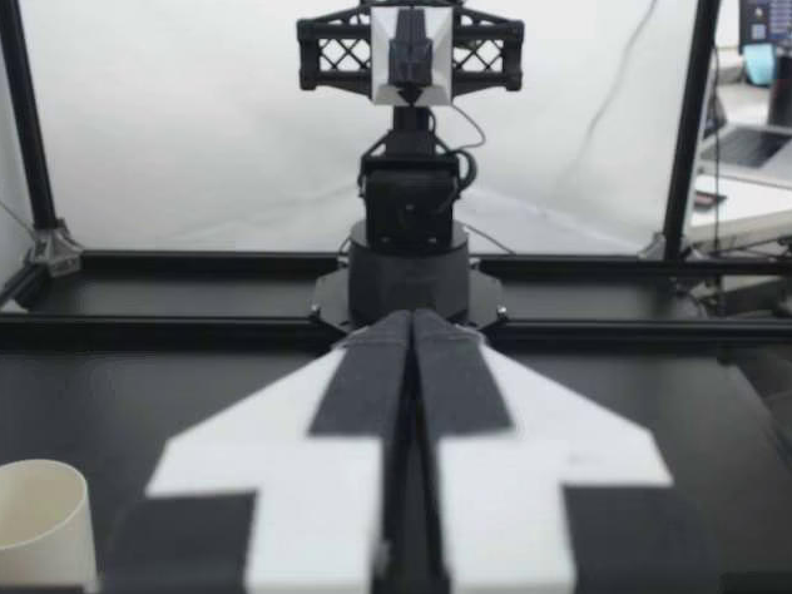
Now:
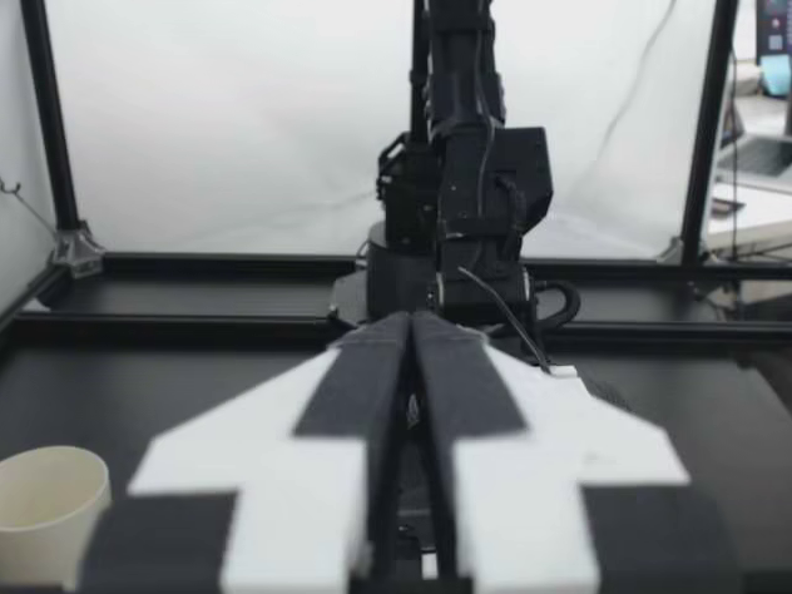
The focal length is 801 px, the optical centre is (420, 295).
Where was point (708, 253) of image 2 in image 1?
[690, 249]
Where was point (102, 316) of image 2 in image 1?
[82, 317]
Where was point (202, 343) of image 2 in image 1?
[183, 345]
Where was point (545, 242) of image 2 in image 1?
[528, 238]
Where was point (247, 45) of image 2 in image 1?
[226, 41]
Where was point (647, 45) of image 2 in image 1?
[629, 41]
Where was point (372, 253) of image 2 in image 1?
[353, 252]
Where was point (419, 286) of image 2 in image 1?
[397, 286]
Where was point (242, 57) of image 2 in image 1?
[221, 52]
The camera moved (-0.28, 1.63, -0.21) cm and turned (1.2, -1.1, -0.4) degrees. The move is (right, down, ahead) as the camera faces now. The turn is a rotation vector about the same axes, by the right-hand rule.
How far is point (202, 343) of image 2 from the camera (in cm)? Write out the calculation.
In image 1: (183, 345)
Lens distortion: small
Corrected for the turn = (183, 345) rotated by (-1.2, 1.1, 0.4) degrees = (199, 360)
Shift in y = 360 - 343 = 17 px
Pixels from centre = 360 - 295 = 65 px
Depth = (focal length * move down - pixels from centre * move ahead) / shift = (801 * 1.63 - 65 * (-0.21)) / 17 = (1305.63 - (-13.65)) / 17 = 1319.28 / 17 = 77.6 cm
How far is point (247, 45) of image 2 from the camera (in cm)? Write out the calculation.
In image 1: (226, 41)
Lens distortion: small
Corrected for the turn = (226, 41) rotated by (-1.2, 1.1, 0.4) degrees = (245, 59)
Shift in y = 59 - 45 = 14 px
Pixels from centre = 59 - 295 = -236 px
Depth = (focal length * move down - pixels from centre * move ahead) / shift = (801 * 1.63 - (-236) * (-0.21)) / 14 = (1305.63 - 49.56) / 14 = 1256.07 / 14 = 89.7 cm
